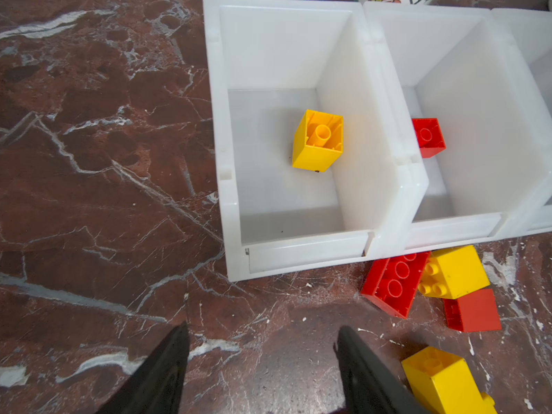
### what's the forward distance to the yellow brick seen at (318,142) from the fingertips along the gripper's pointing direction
around 5.1 inches

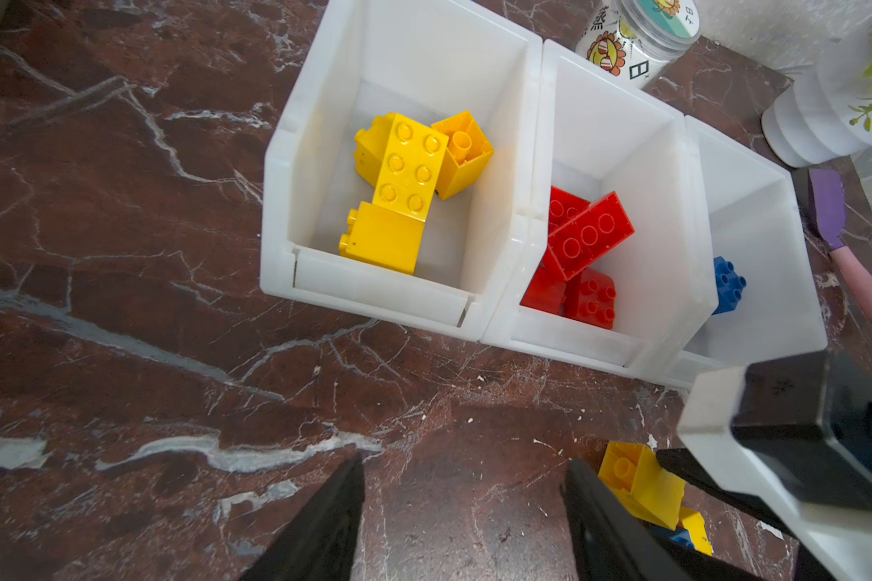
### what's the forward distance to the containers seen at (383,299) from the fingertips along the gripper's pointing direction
around 3.6 inches

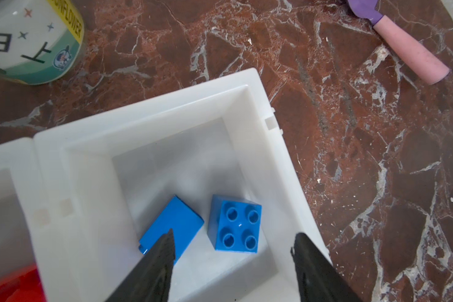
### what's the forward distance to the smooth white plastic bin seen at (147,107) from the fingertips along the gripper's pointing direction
around 1.6 inches

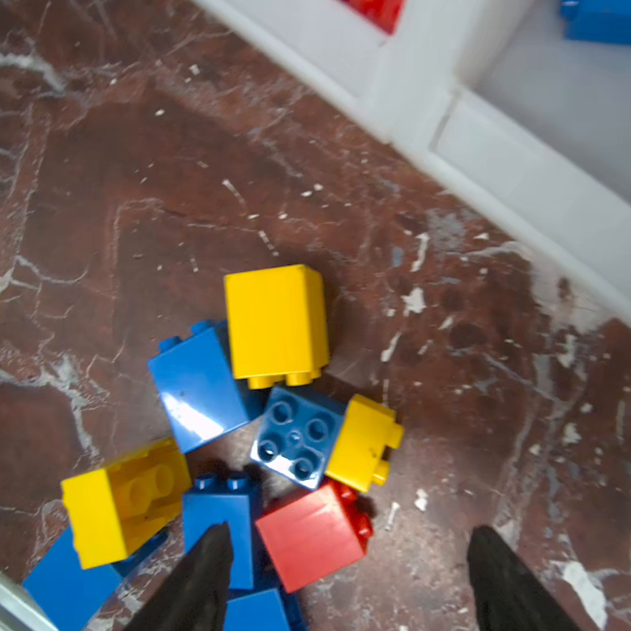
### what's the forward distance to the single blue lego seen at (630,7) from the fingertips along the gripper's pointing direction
around 4.3 inches

